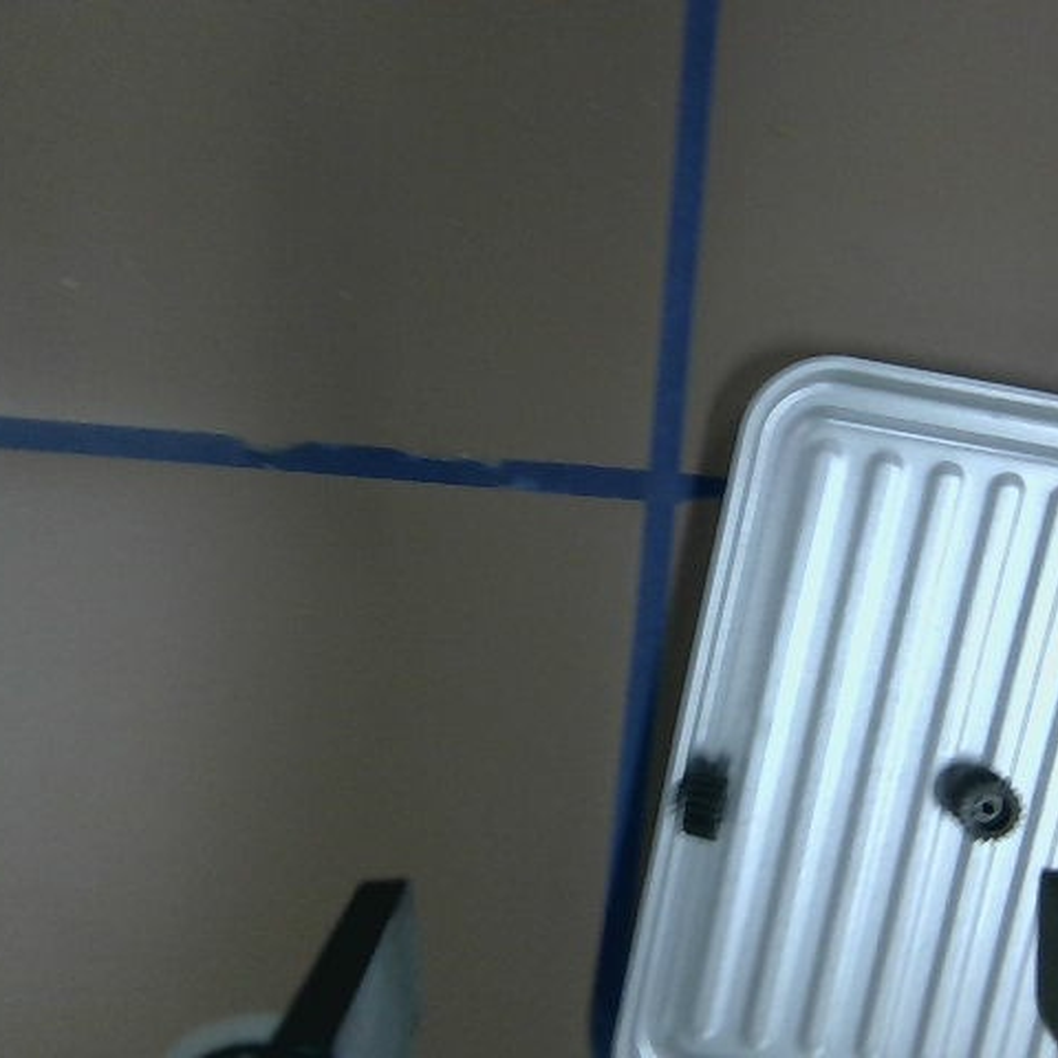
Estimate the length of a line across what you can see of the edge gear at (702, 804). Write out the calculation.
Actual size ~ 2.5 cm
Edges: (702, 757), (702, 838)
Size in pixels = 838 - 757 = 81 px
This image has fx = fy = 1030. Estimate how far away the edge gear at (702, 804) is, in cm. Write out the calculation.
Distance from the camera = focal length * actual size / size in pixels = 1030 * 2.5 / 81 = 31.8 cm
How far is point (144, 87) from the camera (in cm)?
30.7
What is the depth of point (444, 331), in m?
0.319
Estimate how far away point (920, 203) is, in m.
0.318
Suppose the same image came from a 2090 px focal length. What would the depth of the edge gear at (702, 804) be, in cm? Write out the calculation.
Distance from the camera = focal length * actual size / size in pixels = 2090 * 2.5 / 81 = 64.5 cm
